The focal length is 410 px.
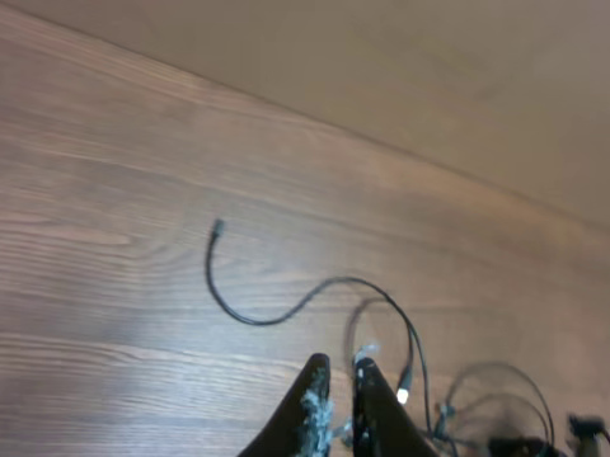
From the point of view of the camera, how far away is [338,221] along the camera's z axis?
629mm

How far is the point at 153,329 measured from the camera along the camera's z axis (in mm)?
491

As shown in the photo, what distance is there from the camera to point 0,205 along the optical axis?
0.47m

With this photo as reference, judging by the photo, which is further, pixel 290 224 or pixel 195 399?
pixel 290 224

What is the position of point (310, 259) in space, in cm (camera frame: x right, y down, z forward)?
(1.0, 4.4, 59.2)

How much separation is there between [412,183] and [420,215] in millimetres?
59

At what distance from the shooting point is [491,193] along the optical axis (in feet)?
2.57

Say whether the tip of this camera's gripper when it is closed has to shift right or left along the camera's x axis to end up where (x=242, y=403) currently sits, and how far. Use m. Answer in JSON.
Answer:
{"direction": "left", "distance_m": 0.083}

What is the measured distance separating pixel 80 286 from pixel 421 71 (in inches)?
19.31

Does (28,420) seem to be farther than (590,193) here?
No

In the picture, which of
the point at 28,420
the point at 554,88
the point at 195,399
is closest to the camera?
the point at 28,420

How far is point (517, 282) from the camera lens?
2.437 feet

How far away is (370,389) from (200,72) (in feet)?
1.99

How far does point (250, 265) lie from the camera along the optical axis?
1.825ft

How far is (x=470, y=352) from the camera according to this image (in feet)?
2.15

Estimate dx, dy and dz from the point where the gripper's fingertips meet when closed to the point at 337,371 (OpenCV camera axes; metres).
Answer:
(0.036, 0.160, 0.464)

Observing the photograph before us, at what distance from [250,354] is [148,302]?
0.14 meters

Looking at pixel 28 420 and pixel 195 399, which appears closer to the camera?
pixel 28 420

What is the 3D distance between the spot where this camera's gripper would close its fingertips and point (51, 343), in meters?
0.46

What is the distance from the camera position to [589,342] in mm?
774

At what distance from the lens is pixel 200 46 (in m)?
0.55

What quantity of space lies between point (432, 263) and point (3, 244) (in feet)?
1.88

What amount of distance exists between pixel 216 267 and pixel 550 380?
2.050ft

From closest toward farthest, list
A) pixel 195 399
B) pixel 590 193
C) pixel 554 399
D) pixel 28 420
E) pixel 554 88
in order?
pixel 28 420, pixel 195 399, pixel 554 88, pixel 554 399, pixel 590 193

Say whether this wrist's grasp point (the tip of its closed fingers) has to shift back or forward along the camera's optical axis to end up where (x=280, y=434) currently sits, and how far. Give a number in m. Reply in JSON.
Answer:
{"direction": "back", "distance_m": 0.035}

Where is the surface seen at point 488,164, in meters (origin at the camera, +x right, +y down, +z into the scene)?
(0.337, -0.118, 0.725)

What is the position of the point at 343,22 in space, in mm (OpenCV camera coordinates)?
(47, -246, 487)
